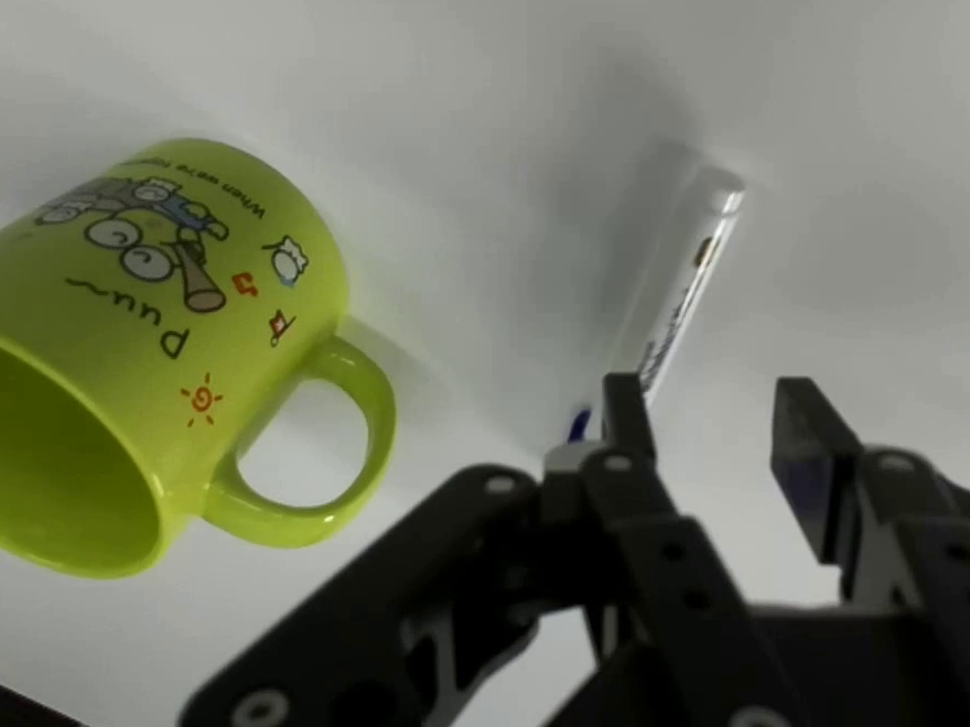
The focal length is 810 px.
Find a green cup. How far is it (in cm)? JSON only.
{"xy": [133, 359], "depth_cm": 18.4}
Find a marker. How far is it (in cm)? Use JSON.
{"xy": [670, 291], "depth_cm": 23.7}
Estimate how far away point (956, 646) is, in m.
0.08
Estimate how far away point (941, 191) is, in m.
0.20
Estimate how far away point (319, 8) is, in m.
0.21
